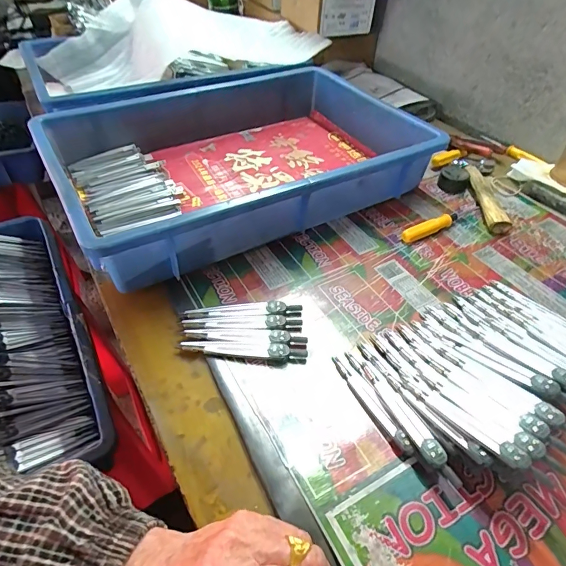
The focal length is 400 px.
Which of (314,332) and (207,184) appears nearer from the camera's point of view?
(314,332)

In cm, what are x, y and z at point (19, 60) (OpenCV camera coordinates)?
(-51.3, -43.4, 77.9)

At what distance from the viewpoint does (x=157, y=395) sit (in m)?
0.321

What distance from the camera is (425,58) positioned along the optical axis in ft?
2.287

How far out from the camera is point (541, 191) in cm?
52.4

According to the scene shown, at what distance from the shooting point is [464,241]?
47.1 cm

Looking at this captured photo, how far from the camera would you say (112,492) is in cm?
26.0

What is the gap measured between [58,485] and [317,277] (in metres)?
0.278

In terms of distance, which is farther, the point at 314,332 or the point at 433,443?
the point at 314,332

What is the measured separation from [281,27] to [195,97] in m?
0.297

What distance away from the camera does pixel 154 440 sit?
2.650 ft

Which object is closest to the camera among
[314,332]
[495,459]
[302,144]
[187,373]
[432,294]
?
[495,459]

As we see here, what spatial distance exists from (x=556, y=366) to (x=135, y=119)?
1.805ft

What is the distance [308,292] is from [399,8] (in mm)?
598

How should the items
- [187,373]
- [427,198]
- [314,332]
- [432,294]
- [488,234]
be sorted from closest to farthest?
[187,373] → [314,332] → [432,294] → [488,234] → [427,198]

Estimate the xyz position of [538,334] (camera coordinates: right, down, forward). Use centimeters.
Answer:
(22.0, 4.5, 34.4)

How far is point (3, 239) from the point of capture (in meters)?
0.603

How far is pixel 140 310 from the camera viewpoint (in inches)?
15.01

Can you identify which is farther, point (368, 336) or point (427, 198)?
point (427, 198)

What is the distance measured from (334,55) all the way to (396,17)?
122 millimetres

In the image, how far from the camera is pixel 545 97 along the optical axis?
55.6 centimetres

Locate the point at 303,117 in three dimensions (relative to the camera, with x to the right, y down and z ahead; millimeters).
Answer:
(35, -277, 669)

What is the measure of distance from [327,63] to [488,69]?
0.286m
